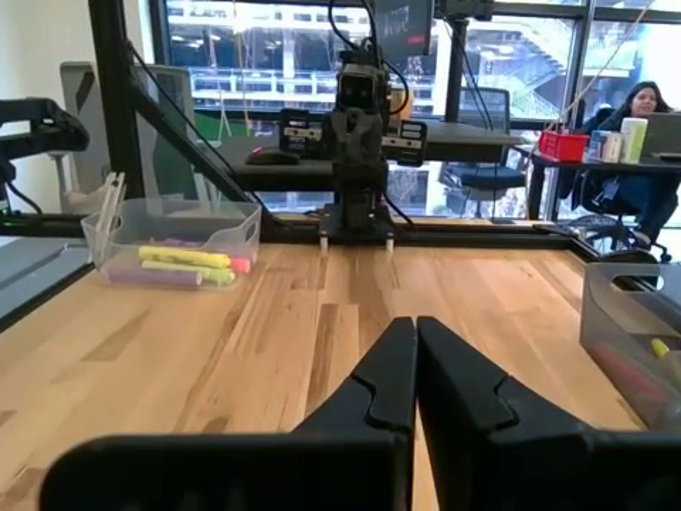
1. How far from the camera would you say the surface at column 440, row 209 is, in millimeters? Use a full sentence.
Measured from the camera, the surface at column 440, row 209 is 3396 millimeters away.
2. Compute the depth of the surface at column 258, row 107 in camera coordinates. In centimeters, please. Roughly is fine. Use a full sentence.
The z-distance from the camera to the surface at column 258, row 107 is 352 centimeters.
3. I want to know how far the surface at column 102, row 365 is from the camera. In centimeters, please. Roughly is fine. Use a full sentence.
The camera is separated from the surface at column 102, row 365 by 43 centimeters.
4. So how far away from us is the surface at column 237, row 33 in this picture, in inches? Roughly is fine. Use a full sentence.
The z-distance from the camera to the surface at column 237, row 33 is 133 inches.
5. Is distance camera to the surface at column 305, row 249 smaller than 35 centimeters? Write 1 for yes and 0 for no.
0
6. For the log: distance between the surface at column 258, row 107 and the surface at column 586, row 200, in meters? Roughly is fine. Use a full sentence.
The vector from the surface at column 258, row 107 to the surface at column 586, row 200 has a length of 2.46 meters.
